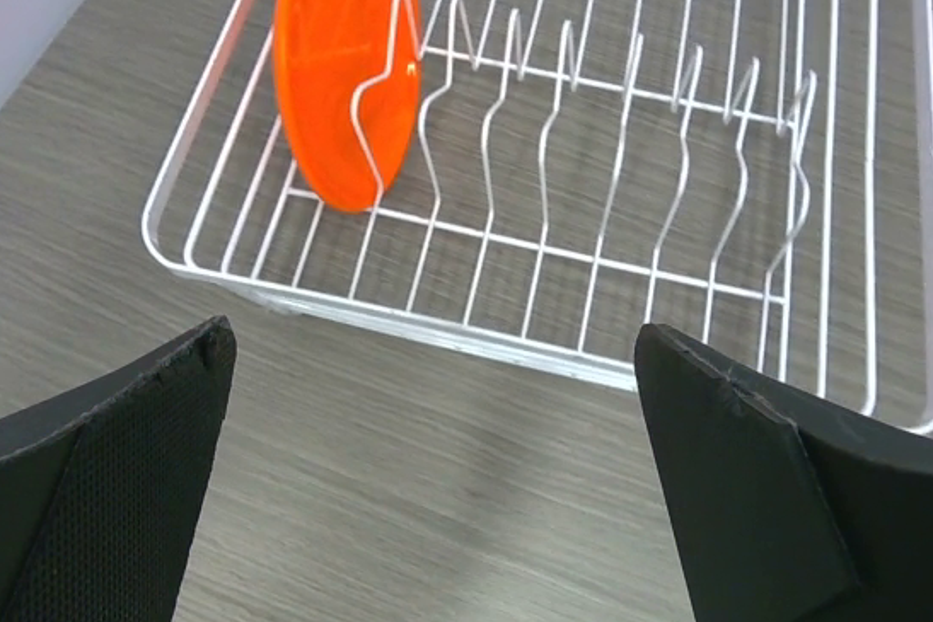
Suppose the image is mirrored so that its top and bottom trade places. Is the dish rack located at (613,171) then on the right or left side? right
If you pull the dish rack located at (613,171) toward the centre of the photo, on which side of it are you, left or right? left
